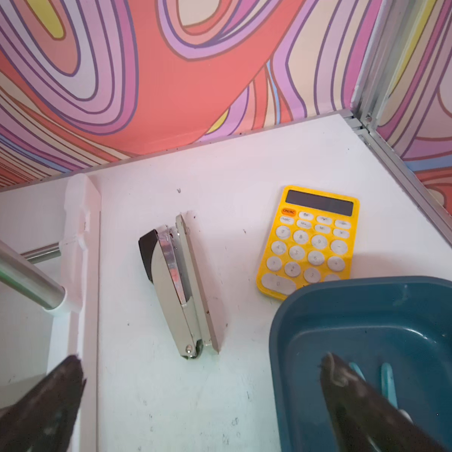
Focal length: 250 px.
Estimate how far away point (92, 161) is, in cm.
47.4
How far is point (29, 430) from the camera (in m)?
0.065
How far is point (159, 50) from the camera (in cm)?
36.5
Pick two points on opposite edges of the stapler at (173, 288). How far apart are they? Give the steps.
Physical span ≈ 4.9 cm
Edge pixels: (156, 293), (201, 282)
Span in pixels = √((201 − 156)² + (293 − 282)²) = 46 px
